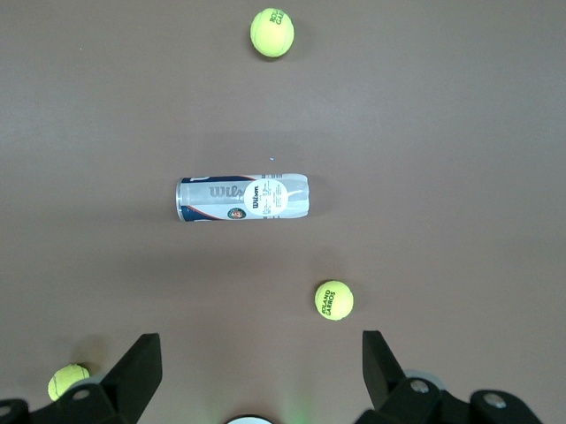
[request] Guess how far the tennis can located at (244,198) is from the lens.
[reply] 21.2 inches
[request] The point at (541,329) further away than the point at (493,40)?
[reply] Yes
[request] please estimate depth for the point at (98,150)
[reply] 23.4 inches
